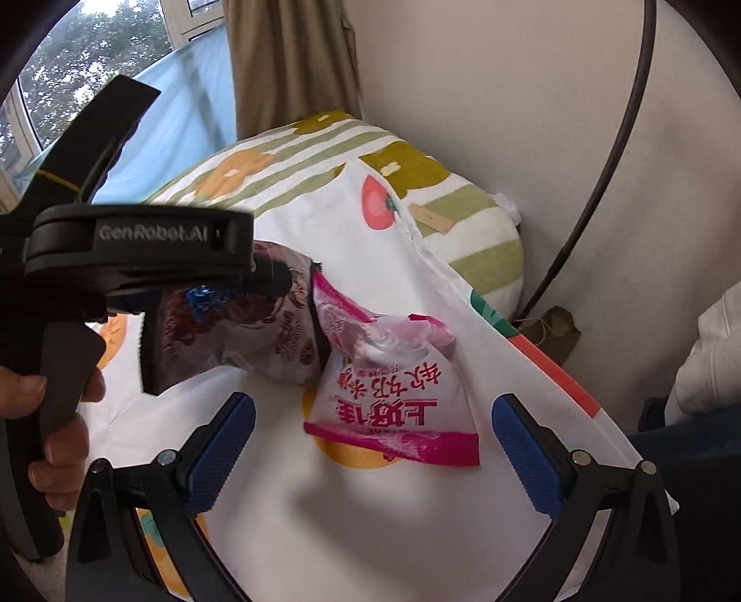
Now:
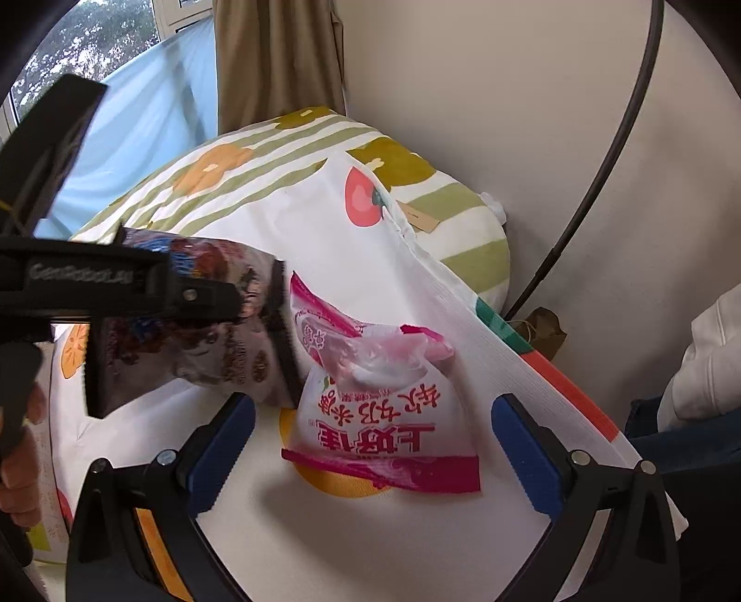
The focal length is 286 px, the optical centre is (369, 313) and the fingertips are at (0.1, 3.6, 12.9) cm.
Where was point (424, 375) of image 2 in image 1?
[426, 354]
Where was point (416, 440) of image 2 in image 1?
[421, 414]
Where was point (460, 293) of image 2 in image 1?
[458, 287]
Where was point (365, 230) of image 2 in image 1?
[379, 232]
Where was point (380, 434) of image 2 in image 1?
[390, 408]
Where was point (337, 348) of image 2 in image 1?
[354, 331]
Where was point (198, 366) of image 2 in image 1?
[244, 348]
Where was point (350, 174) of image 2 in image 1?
[366, 181]
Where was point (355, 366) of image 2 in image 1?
[368, 346]
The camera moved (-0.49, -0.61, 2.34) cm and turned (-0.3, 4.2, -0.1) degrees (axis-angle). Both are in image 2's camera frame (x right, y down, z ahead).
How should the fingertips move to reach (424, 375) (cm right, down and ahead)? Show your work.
Match in image 1: (426, 354)
Lens distortion: small
Without the rotation = (426, 354) rotated by (0.3, -4.2, 0.1) degrees = (404, 352)
Shift in y = 352 - 375 = -23 px
Pixels from centre = 352 - 313 = 39 px
Depth = (focal length * move down - pixels from centre * move ahead) / shift = (286 * (-0.61) - 39 * 2.34) / (-23) = (-174.46 - 91.26) / (-23) = -265.72 / (-23) = 11.6 cm
Right of the camera = (x - centre x) * depth / focal length = (424 - 369) * 11.6 / 286 = 2.2 cm
Down from the camera = (y - centre y) * depth / focal length = (375 - 313) * 11.6 / 286 = 2.5 cm
Offset = (right, down, depth) - fingertips = (2.2, 2.5, 11.6) - (0.1, 3.6, 12.9) = (2.1, -1.1, -1.3) cm
Between the fingers? maybe
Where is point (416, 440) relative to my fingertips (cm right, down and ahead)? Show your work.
Match in image 1: (421, 414)
Lens distortion: too large to triangulate
Depth ≈ 12.2 cm
Right of the camera ≈ 2.2 cm
Down from the camera ≈ 5.9 cm
Offset = (right, down, depth) - fingertips = (2.2, 5.9, 12.2) - (0.1, 3.6, 12.9) = (2.1, 2.3, -0.7) cm
Between the fingers? no
